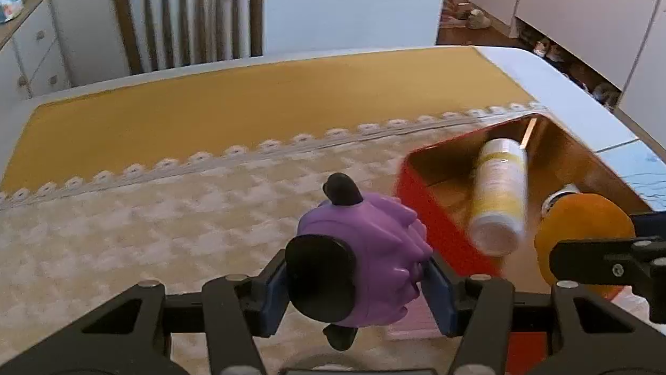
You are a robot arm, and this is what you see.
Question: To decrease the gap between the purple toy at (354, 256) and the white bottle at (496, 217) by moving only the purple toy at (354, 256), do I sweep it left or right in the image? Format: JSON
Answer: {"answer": "right"}

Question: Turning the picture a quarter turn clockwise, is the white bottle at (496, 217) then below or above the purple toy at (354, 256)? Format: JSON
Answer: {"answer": "below"}

